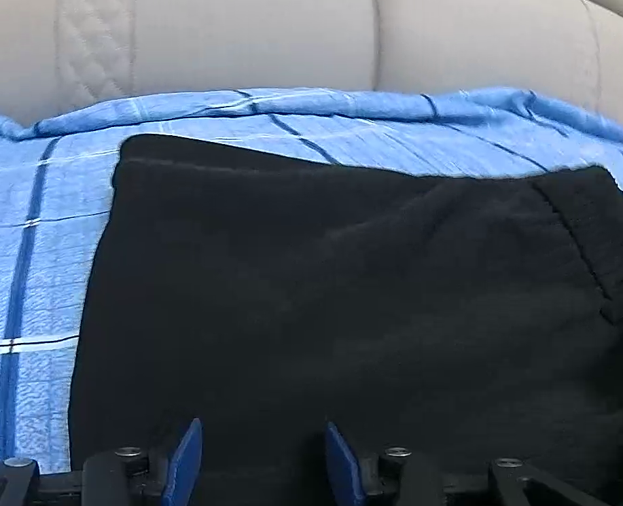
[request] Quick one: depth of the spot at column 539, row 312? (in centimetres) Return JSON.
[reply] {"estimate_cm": 20.3}
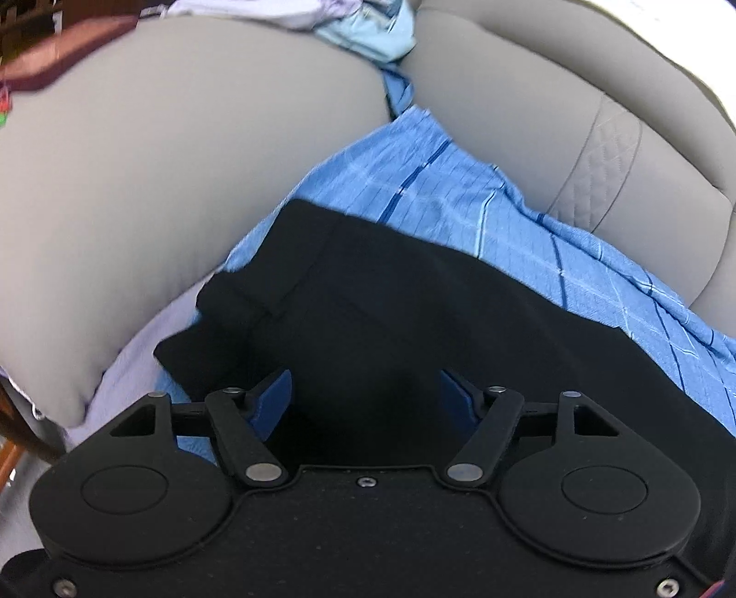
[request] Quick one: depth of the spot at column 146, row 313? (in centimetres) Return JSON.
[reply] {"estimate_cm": 20.1}
